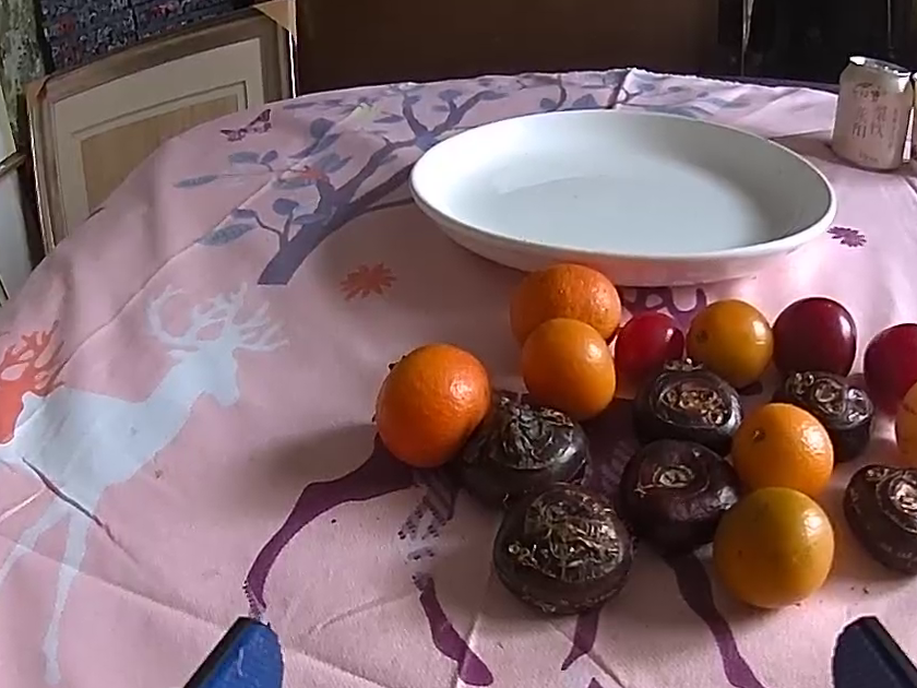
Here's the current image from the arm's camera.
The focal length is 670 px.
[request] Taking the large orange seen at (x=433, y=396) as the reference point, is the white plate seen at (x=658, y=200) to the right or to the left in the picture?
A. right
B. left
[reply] A.
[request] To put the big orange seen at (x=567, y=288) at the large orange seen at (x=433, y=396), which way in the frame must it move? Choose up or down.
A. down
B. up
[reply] A.
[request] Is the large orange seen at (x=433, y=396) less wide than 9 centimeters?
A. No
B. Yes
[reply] B.
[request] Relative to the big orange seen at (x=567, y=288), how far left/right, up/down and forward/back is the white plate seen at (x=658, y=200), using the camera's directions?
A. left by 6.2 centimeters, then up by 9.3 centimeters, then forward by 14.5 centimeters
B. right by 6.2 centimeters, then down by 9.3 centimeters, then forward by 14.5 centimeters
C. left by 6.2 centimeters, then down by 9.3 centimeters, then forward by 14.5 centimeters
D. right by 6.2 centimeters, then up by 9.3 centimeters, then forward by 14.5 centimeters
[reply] D.
